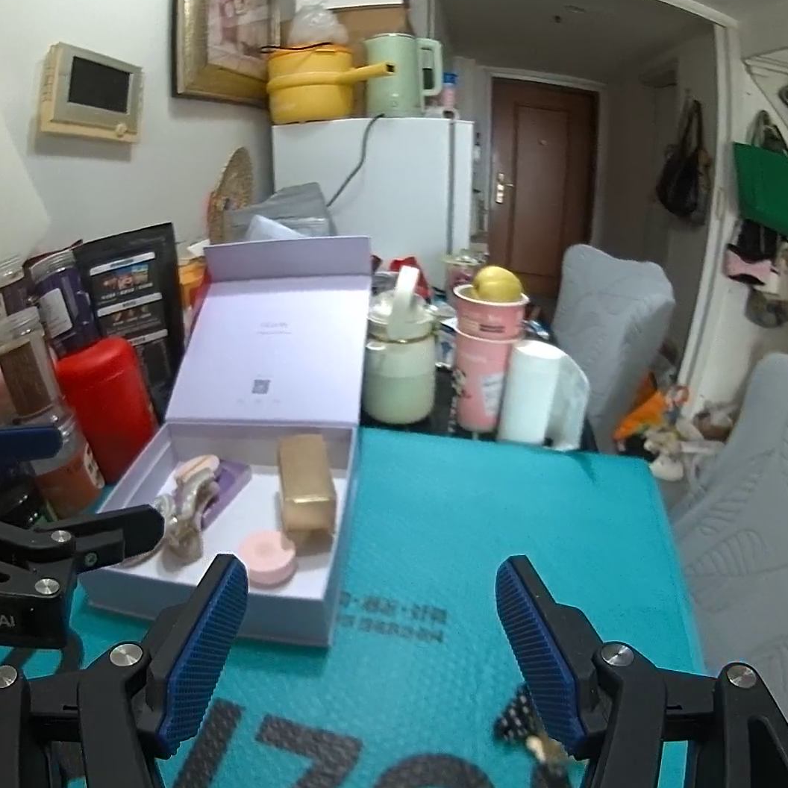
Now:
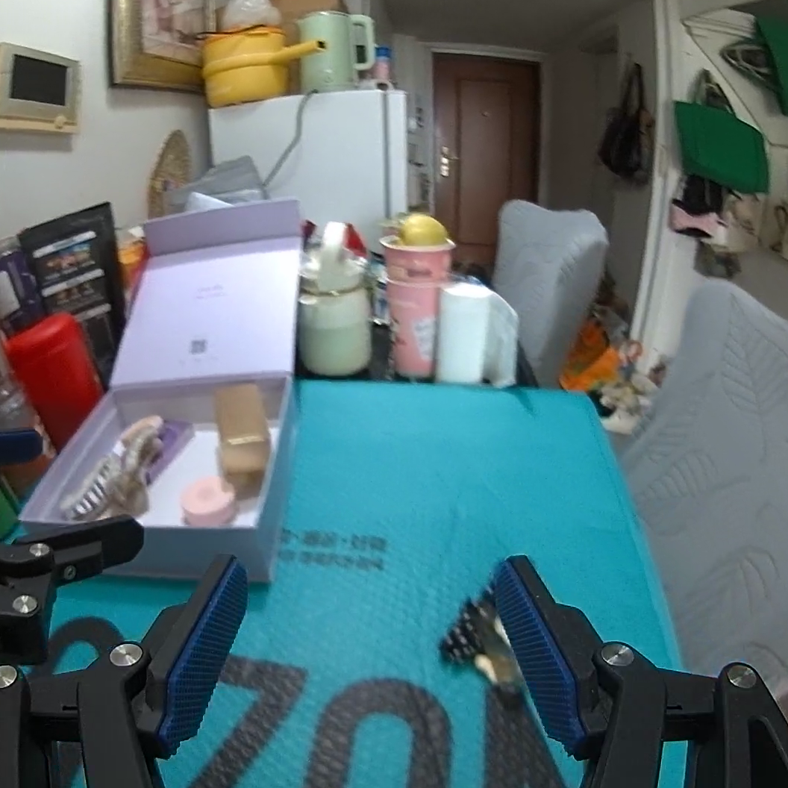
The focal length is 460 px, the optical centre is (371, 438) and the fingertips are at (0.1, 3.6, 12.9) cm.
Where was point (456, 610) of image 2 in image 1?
[512, 690]
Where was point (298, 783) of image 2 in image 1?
out of view
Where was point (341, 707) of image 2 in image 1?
[395, 780]
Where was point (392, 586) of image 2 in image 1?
[451, 661]
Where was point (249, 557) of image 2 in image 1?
[308, 618]
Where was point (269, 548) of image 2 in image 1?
[329, 611]
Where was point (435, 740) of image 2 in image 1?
out of view
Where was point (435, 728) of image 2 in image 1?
out of view
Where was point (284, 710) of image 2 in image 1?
[338, 779]
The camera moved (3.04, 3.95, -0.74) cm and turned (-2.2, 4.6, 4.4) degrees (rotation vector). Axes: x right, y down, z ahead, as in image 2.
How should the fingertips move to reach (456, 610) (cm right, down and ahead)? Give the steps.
Same point in image 1: (512, 690)
Lens distortion: too large to triangulate
Estimated depth ≈ 30.7 cm
Right of the camera ≈ 6.0 cm
Down from the camera ≈ 12.2 cm
From the fingertips = (right, down, depth) − fingertips = (6.0, 12.2, 30.7) − (0.1, 3.6, 12.9) = (5.9, 8.6, 17.8) cm
Between the fingers? no
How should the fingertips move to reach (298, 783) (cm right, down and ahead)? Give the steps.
Same point in image 1: out of view, so can't triangulate
Estimated depth ≈ 20.7 cm
Right of the camera ≈ -4.2 cm
Down from the camera ≈ 19.8 cm
From the fingertips = (right, down, depth) − fingertips = (-4.2, 19.8, 20.7) − (0.1, 3.6, 12.9) = (-4.3, 16.2, 7.8) cm
Between the fingers? no
